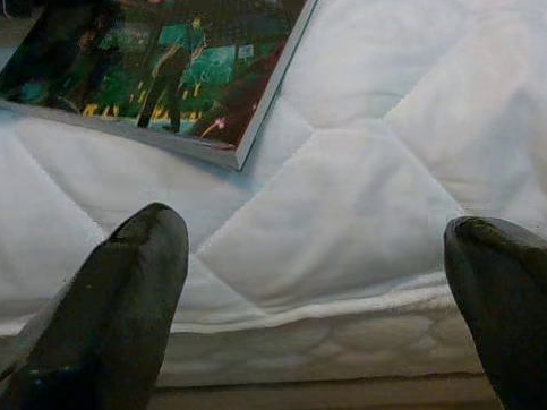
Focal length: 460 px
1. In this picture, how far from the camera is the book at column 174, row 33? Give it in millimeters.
Approx. 239 millimeters
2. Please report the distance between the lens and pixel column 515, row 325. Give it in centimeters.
Approx. 7.5 centimeters
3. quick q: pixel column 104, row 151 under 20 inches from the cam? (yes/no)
Yes
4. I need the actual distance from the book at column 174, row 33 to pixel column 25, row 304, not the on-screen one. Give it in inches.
Approx. 6.4 inches
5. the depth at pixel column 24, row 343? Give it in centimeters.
Approx. 6.2 centimeters
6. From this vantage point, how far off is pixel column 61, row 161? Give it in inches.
Approx. 9.0 inches
